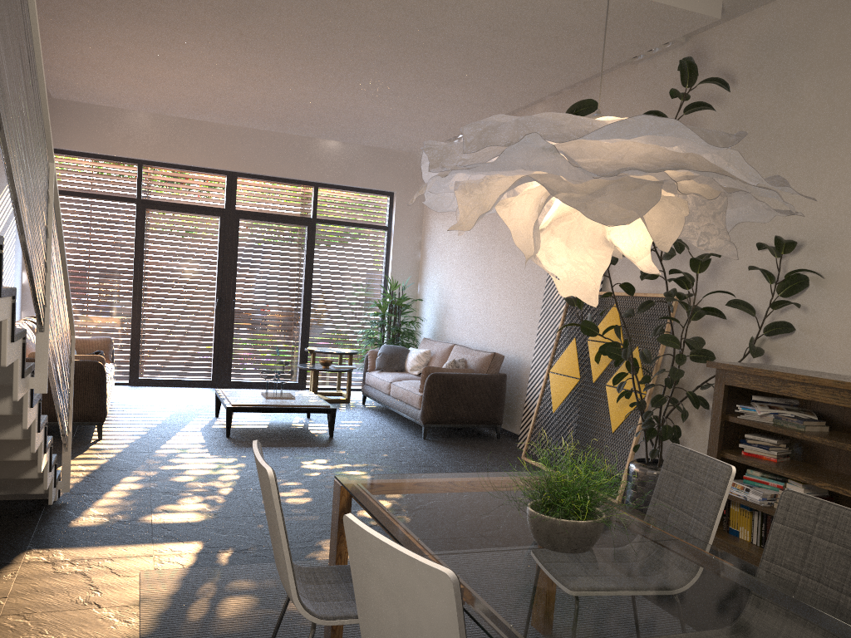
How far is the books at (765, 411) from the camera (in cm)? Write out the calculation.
Edges: (735, 410), (786, 410)
Physical size ≈ 31.1 cm
Apparent size = 786 - 735 = 51 px
Focal length ≈ 740 px
Distance from the camera = focal length · physical size / apparent size = 740 · 31.1 / 51 = 451.3 cm
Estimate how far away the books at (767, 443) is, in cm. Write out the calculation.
Edges: (744, 439), (787, 447)
Physical size ≈ 26.9 cm
Apparent size = √((787 - 744)² + (447 - 439)²) = 44 px
Distance from the camera = focal length · physical size / apparent size = 740 · 26.9 / 44 = 452.4 cm
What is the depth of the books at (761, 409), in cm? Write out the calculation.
Edges: (736, 407), (786, 411)
Physical size ≈ 30.5 cm
Apparent size = √((786 - 736)² + (411 - 407)²) = 50 px
Distance from the camera = focal length · physical size / apparent size = 740 · 30.5 / 50 = 451.4 cm
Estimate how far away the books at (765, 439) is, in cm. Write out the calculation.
Edges: (744, 437), (787, 442)
Physical size ≈ 26.8 cm
Apparent size = √((787 - 744)² + (442 - 437)²) = 43 px
Distance from the camera = focal length · physical size / apparent size = 740 · 26.8 / 43 = 461.2 cm
